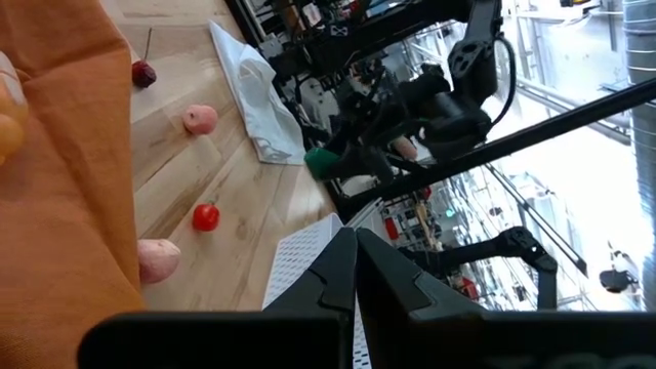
Which way should the gripper drift, right or left, to bump into the glossy round red toy fruit @ (206, 211)?
left

Cutting away the image from the bottom up, is the glossy round red toy fruit @ (206, 211) gone before the red strawberry @ (145, 77)?
yes

